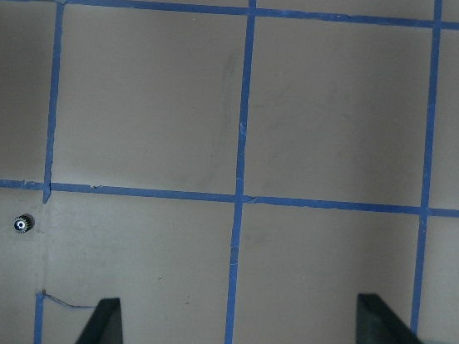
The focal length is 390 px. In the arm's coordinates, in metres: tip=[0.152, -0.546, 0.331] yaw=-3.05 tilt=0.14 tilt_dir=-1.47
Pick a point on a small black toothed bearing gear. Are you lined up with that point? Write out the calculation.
Small black toothed bearing gear: at (24, 223)
Spot straight below the gripper: (218, 219)
Gap right in the image ≈ -0.246 m
Gap up in the image ≈ 0.001 m
Image right, in the arm's axes = (cos(yaw), sin(yaw)) = (cos(-3.05), sin(-3.05)) = (-0.996, -0.091)
Image up, in the arm's axes = (-sin(yaw), cos(yaw)) = (0.091, -0.996)
Move = gap right * image right + gap up * image up = -0.246 * (-0.996, -0.091) + 0.001 * (0.091, -0.996) = (0.245, 0.021) m
New position = tip + move = (0.152, -0.546) + (0.245, 0.021) = (0.397, -0.525) m
Distance to move = sqrt(0.245^2 + 0.021^2) = 0.246 m
Lined up (within 0.02 m)? 0.246 >= 0.02, so no
